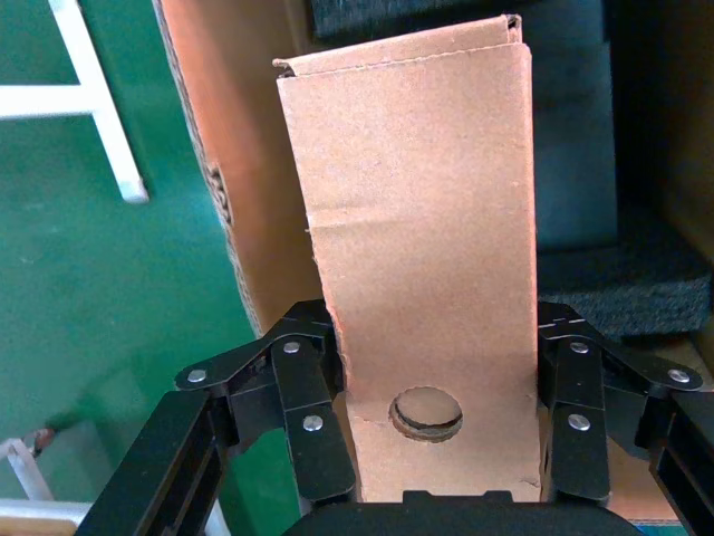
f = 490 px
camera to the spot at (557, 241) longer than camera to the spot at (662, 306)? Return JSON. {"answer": true}
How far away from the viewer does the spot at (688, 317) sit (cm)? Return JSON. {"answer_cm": 34.2}
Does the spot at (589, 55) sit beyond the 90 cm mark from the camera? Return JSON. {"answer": false}
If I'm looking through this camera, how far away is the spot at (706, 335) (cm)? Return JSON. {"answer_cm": 36.0}
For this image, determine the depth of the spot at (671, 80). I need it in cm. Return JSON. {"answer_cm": 37.1}
